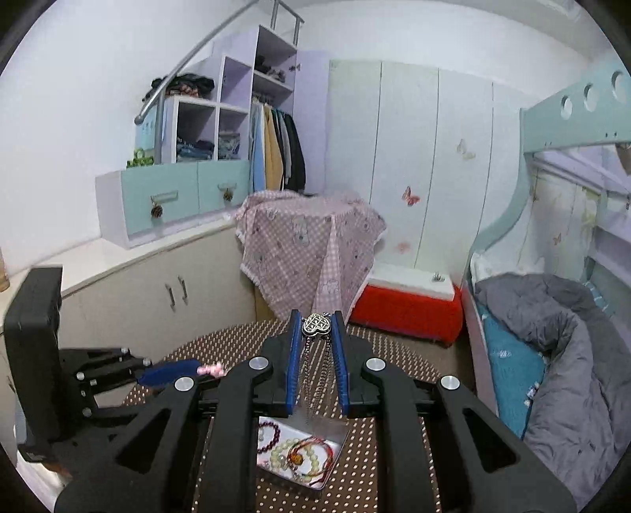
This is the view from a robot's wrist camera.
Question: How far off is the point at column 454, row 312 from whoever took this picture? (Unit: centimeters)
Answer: about 122.7 centimeters

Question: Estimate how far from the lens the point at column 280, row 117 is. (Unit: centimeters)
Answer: about 128.1 centimeters

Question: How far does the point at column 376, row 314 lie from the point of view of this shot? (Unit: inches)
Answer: about 56.2 inches

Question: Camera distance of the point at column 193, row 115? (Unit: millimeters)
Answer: about 916 millimeters

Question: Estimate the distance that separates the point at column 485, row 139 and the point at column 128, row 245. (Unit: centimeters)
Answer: about 193.7 centimeters

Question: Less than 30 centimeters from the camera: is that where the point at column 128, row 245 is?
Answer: no

